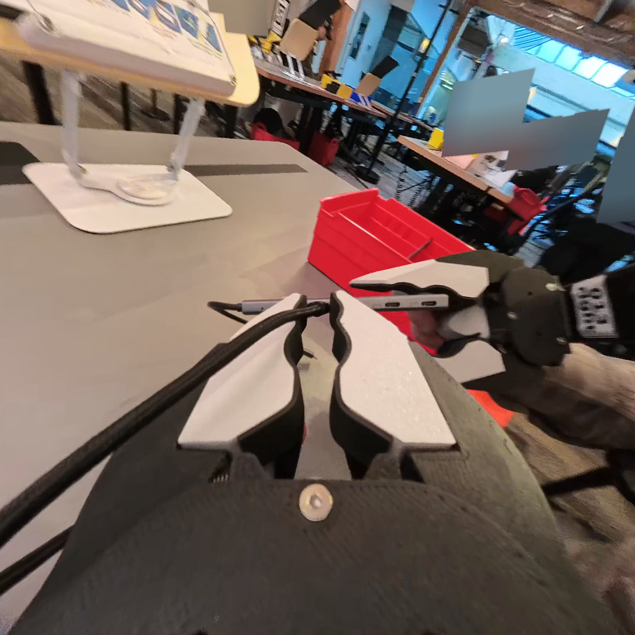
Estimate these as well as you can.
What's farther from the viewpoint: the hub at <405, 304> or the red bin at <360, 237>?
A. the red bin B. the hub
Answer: A.
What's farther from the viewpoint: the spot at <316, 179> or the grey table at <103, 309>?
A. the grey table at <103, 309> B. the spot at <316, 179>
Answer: B.
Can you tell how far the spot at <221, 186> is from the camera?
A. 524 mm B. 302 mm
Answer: A.
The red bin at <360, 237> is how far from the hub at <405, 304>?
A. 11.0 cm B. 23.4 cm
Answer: B.
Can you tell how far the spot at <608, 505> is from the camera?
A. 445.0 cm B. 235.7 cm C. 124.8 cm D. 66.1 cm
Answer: C.
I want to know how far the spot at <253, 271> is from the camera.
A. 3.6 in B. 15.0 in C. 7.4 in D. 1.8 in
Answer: B.
